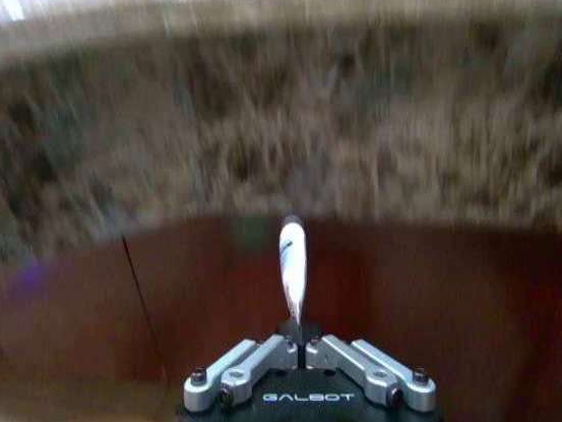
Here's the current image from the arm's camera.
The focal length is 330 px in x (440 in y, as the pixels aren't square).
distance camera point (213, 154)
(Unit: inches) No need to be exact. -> 16 in.
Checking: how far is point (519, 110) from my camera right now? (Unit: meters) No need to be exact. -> 0.32 m.
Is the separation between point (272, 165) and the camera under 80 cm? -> Yes.
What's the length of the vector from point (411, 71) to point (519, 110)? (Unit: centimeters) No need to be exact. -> 11 cm.
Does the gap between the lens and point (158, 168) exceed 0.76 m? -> No.
